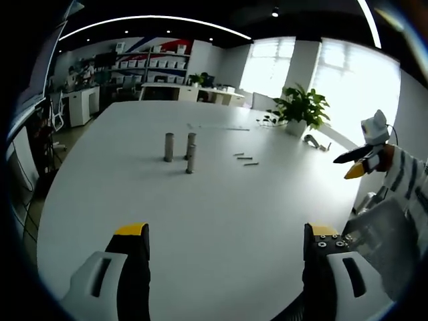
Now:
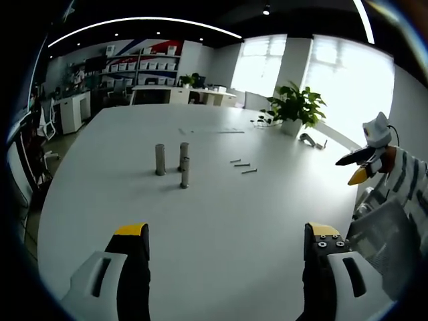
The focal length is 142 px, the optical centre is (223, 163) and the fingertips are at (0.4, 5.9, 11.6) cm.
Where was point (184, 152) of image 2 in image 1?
[192, 141]
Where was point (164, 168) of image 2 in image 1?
[172, 155]
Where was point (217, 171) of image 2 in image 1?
[221, 164]
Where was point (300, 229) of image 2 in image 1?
[301, 227]
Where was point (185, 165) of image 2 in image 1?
[192, 151]
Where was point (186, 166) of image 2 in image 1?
[193, 152]
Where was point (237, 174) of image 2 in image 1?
[240, 166]
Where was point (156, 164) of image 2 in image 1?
[165, 151]
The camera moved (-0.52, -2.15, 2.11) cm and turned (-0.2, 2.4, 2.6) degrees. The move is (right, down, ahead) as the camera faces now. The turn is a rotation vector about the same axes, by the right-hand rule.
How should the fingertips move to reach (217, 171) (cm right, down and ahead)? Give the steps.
Same point in image 1: (221, 164)
Lens distortion: small
With the camera's turn undone = (221, 164) rotated by (0.2, -2.4, -2.6) degrees = (215, 164)
Disparity in y = 164 - 171 = -7 px, too small to triangulate
Depth: about 34.3 cm
Right of the camera: about -1.7 cm
Down from the camera: about 1.9 cm
Offset = (right, down, depth) - fingertips = (-1.7, 1.9, 34.3) - (0.4, 5.9, 11.6) = (-2.1, -4.0, 22.7) cm
Between the fingers? no
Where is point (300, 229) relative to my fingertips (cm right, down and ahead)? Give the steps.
Same point in image 1: (301, 227)
Lens distortion: too large to triangulate
Depth: about 23.1 cm
Right of the camera: about 15.3 cm
Down from the camera: about 13.1 cm
Offset = (right, down, depth) - fingertips = (15.3, 13.1, 23.1) - (0.4, 5.9, 11.6) = (14.9, 7.2, 11.5) cm
Between the fingers? no
